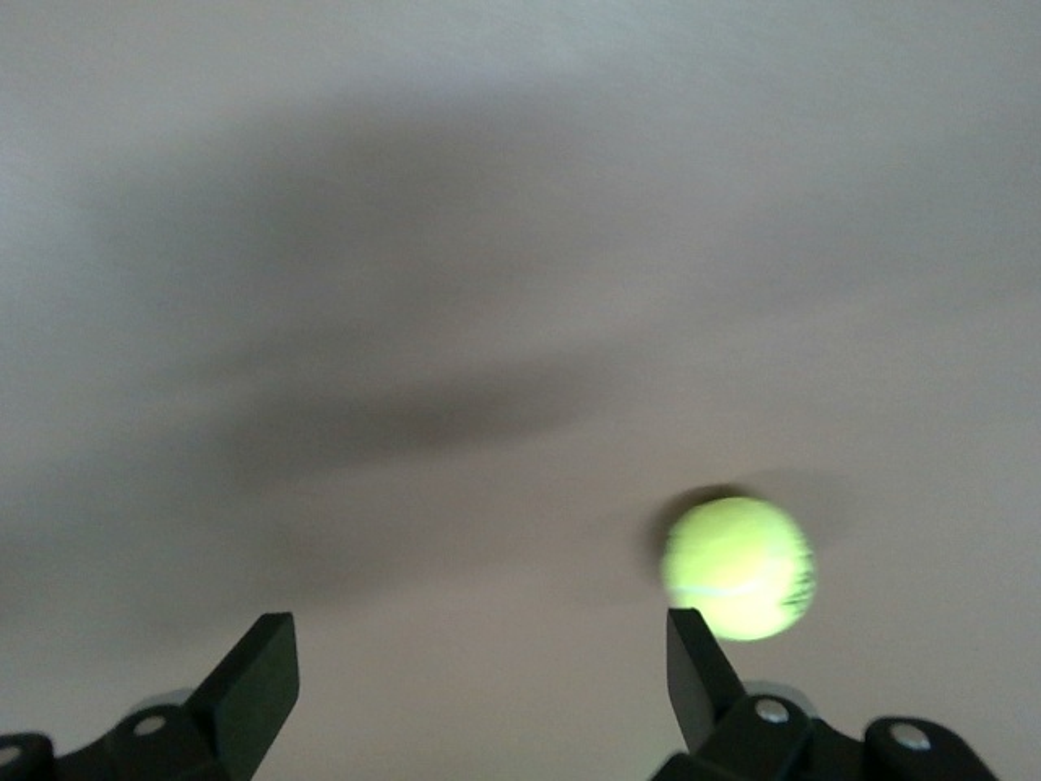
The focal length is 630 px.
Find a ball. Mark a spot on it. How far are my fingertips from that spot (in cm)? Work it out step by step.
Where the fingertips would meet: at (482, 622), depth ~ 16.4 cm
Ball: at (739, 557), depth ~ 29.2 cm
Ahead = object depth - fingertip depth = 29.2 - 16.4 = 12.8 cm
Right of the fingertips ~ 11.1 cm
Down from the fingertips ~ 1.7 cm
Distance = sqrt(ahead**2 + right**2 + down**2) = sqrt(12.8**2 + 11.1**2 + 1.7**2) = 17.0 cm
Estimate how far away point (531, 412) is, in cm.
30.7
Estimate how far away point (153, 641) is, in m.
0.37
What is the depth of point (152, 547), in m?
0.34
